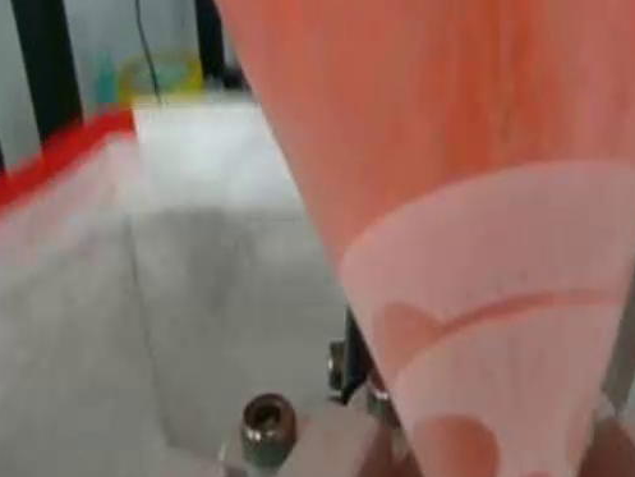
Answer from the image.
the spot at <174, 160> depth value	0.20 m
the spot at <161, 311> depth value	0.22 m
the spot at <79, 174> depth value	0.19 m
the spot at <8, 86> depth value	0.83 m
